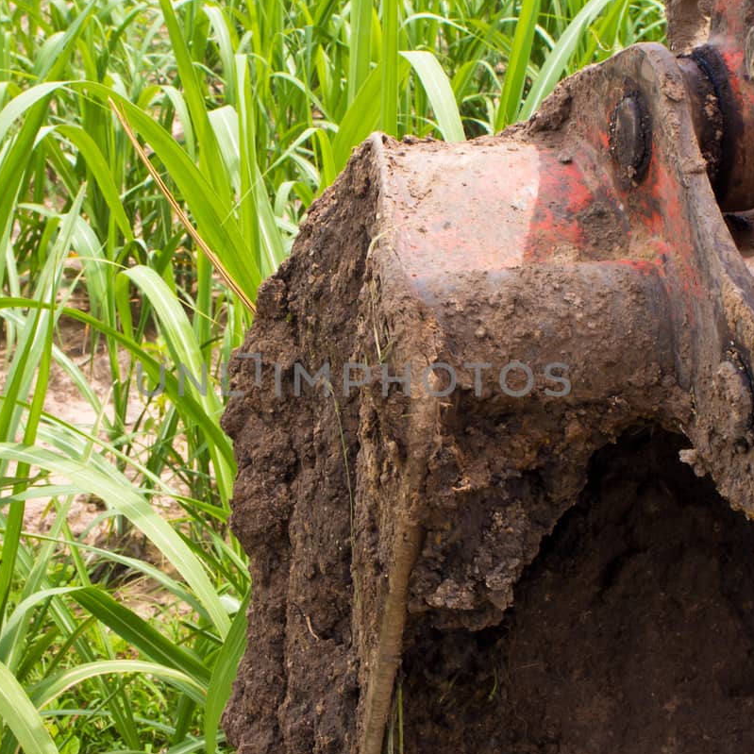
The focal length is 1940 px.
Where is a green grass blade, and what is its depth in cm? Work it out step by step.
Position in the image: (438, 92)
Opposite edges: (417, 49), (460, 141)
Size in pixels = √((460 − 417)² + (141 − 49)²) = 102 px
True size ≈ 10.2 cm
Depth = focal length × true size ÷ size in pixels = 1940 × 10.2 ÷ 102 = 194.0 cm
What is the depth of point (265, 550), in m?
1.49
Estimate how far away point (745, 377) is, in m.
1.17
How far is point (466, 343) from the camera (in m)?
1.26
